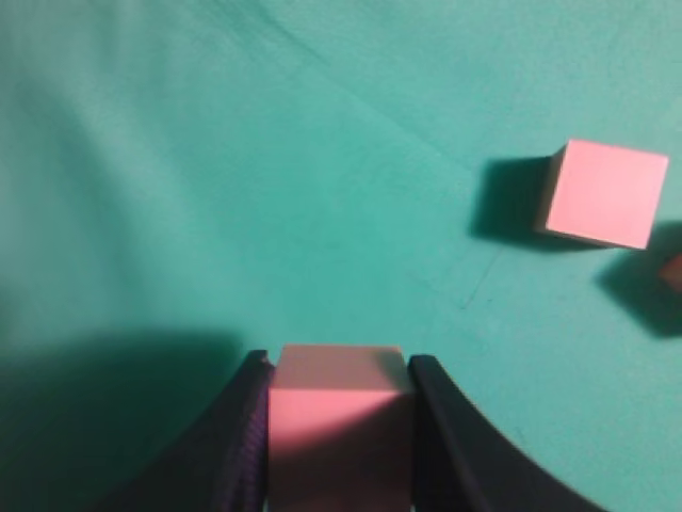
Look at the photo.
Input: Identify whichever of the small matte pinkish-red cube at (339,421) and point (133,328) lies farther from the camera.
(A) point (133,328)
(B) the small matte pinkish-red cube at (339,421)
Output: (A)
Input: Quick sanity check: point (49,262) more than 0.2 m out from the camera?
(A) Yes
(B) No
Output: (A)
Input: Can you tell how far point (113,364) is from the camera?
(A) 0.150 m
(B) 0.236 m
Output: (B)
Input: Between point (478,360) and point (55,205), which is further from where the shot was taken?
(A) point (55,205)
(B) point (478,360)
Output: (A)
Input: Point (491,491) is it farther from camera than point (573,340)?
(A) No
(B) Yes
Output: (A)
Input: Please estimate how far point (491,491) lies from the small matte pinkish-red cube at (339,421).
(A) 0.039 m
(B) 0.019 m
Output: (A)
